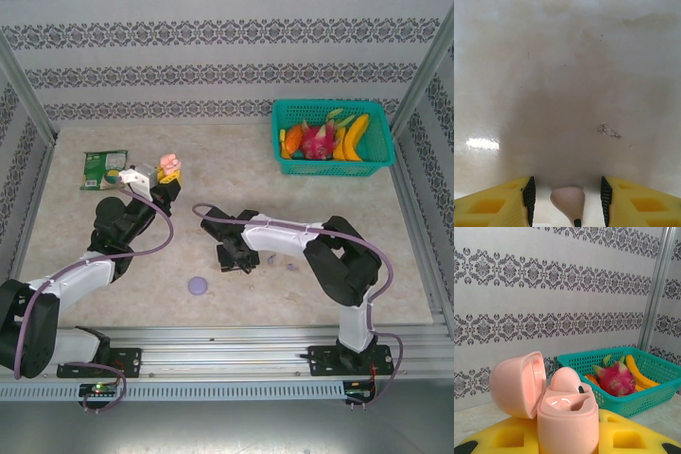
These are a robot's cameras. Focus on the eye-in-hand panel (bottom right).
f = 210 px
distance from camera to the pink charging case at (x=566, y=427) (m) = 0.058
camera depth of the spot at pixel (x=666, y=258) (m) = 0.755
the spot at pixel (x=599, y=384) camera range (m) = 0.601
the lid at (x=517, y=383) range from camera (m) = 0.061
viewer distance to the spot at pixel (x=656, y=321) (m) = 0.825
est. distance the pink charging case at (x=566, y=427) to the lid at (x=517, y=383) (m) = 0.020
